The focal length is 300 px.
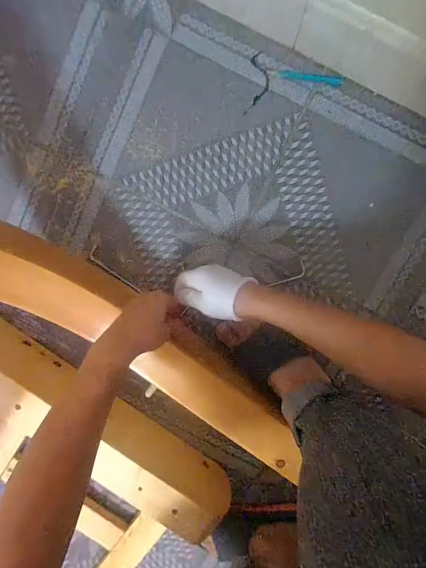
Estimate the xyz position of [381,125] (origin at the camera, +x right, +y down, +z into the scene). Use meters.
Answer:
(0.253, -0.238, 0.454)

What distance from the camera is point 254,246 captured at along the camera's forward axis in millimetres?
497

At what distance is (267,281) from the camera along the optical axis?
1.650 feet

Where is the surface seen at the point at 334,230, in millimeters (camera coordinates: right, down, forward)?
(195, -85, 484)

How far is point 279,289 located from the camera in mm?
502

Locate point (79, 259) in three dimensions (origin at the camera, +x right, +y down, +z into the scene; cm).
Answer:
(-22.3, -4.2, 50.6)

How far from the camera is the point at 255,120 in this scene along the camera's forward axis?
0.469m

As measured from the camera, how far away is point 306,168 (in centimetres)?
47.2

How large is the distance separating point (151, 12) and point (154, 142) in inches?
7.22

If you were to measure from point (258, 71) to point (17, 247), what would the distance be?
1.438 ft

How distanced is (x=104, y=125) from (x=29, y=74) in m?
0.146

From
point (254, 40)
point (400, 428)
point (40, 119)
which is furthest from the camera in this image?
point (40, 119)

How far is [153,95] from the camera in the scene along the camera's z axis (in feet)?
1.557

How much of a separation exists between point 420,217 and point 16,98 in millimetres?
675

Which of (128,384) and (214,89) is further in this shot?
(128,384)

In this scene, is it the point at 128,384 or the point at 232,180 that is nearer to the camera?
the point at 232,180

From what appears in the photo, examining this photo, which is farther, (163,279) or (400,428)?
(163,279)

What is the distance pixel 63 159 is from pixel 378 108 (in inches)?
19.68

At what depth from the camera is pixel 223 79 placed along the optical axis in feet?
1.522

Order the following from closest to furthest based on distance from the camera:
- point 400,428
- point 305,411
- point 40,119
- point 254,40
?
point 400,428, point 305,411, point 254,40, point 40,119

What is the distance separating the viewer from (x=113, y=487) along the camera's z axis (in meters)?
0.465

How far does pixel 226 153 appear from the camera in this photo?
479mm

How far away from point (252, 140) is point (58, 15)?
0.351 m
